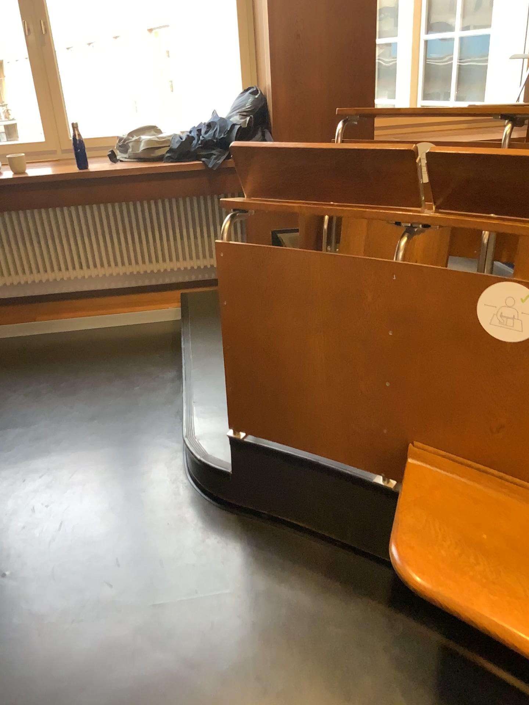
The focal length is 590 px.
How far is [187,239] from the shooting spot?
13.0 feet

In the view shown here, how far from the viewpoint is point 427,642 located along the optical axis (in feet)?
5.26

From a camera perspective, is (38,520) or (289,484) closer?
(289,484)

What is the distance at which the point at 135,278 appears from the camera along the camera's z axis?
4020mm

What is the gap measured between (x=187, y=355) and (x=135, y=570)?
1215mm

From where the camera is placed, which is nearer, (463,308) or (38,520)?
(463,308)

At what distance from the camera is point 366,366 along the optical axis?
158 centimetres

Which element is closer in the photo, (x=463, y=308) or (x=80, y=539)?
(x=463, y=308)

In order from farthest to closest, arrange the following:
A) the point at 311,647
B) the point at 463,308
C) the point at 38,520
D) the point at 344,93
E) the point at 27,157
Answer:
the point at 27,157
the point at 344,93
the point at 38,520
the point at 311,647
the point at 463,308

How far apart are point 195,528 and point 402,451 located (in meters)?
0.84

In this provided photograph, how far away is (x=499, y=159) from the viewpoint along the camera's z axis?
1.29 m

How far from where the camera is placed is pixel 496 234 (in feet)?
5.88

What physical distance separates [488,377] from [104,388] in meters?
2.12

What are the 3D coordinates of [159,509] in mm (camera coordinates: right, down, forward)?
(-380, 605, 2154)

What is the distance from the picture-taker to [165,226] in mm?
3887

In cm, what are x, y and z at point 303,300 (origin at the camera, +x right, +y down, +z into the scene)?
(11, -12, 161)

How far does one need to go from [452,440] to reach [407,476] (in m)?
0.15

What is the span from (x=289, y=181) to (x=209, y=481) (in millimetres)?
1130

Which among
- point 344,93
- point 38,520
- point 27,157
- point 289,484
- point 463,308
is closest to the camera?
point 463,308

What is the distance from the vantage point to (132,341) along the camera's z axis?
354 centimetres

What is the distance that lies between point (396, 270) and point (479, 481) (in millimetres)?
558

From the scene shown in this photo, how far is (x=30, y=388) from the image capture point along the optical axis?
10.1 ft

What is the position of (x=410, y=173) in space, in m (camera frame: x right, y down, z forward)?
(0.36, -0.42, 1.44)
